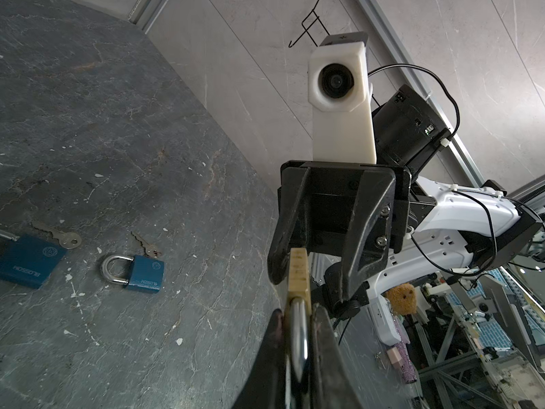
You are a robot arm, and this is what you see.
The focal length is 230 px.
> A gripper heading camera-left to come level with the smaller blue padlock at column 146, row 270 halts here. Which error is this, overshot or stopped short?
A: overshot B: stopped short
B
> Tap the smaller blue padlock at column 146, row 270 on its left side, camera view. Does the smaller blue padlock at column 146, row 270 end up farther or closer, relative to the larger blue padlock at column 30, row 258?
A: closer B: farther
B
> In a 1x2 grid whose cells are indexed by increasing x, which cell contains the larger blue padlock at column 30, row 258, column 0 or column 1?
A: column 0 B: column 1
A
